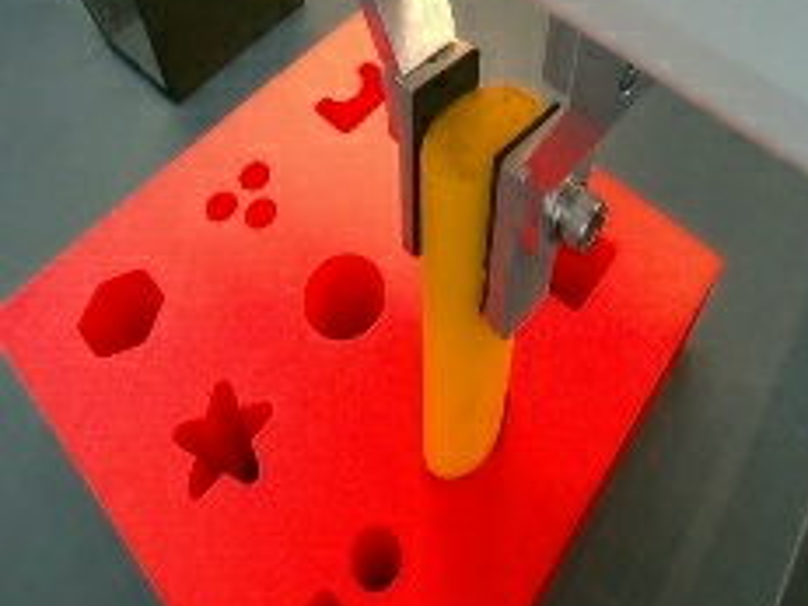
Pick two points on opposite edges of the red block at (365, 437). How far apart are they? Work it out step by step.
Physical size ~ 23.8 cm
Endpoints: (64, 252), (558, 557)
Size in the image = sqrt((558 - 64)**2 + (557 - 252)**2) = 581 px
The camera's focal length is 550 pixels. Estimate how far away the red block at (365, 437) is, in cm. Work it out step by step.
Depth = focal length * physical size / size in the image = 550 * 23.8 / 581 = 22.5 cm
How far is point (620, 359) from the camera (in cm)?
22.2
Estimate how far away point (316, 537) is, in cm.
19.3
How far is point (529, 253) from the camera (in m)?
0.126
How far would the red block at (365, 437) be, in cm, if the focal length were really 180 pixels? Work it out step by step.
Depth = focal length * physical size / size in the image = 180 * 23.8 / 581 = 7.4 cm
